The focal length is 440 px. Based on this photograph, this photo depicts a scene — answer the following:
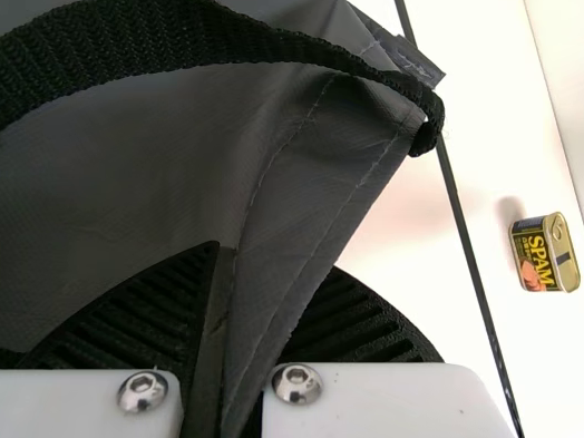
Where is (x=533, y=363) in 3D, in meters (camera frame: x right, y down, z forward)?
(0.304, 0.183, 0.556)

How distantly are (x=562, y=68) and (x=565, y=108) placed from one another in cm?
6.0

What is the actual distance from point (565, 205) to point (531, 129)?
0.420 ft

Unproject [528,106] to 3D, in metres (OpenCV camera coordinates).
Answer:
(0.345, -0.164, 0.642)

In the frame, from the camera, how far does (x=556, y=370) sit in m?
0.58

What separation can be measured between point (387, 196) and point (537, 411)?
0.34 metres

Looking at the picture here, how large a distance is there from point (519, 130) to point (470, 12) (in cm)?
17.6

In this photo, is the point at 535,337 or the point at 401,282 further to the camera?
the point at 535,337

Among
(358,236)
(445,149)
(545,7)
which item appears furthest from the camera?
(545,7)

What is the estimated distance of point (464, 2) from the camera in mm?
589

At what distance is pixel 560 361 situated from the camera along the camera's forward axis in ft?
1.94

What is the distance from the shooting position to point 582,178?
0.67 m

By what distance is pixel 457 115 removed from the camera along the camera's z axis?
543 mm

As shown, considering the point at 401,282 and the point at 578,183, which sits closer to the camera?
the point at 401,282

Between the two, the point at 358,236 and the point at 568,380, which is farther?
the point at 568,380

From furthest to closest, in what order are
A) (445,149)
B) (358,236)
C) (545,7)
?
(545,7)
(445,149)
(358,236)

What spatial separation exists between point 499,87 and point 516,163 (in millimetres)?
108

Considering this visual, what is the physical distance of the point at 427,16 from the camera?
1.771 ft

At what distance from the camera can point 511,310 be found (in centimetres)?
54.6

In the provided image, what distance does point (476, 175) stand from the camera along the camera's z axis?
0.55 m

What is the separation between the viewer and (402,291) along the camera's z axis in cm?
44.8

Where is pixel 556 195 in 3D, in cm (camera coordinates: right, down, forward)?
(38.9, -3.5, 64.9)

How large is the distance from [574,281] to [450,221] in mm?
193
